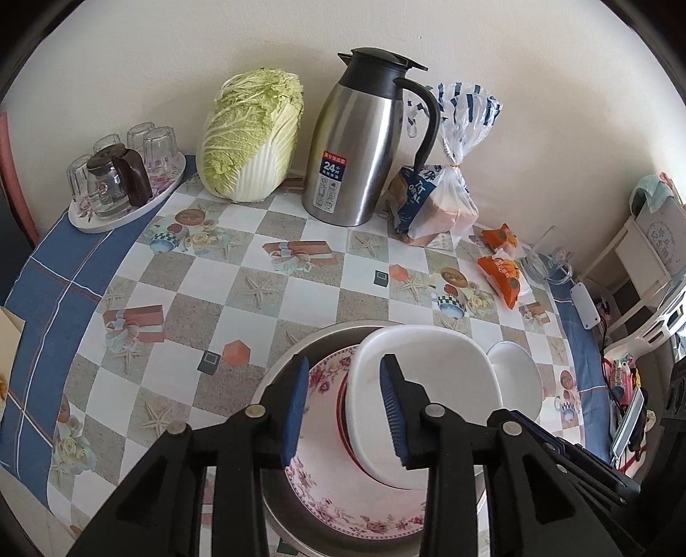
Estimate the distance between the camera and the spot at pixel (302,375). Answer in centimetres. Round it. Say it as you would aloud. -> ten centimetres
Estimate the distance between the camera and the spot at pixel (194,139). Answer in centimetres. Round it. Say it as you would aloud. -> forty-two centimetres
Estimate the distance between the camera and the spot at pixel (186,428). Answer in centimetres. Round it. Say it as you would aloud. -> six centimetres
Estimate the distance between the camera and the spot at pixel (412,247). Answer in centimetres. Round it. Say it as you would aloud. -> forty-two centimetres
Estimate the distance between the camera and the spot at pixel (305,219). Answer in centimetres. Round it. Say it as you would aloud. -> forty centimetres
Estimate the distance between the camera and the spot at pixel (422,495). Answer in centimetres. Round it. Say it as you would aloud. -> eighteen centimetres
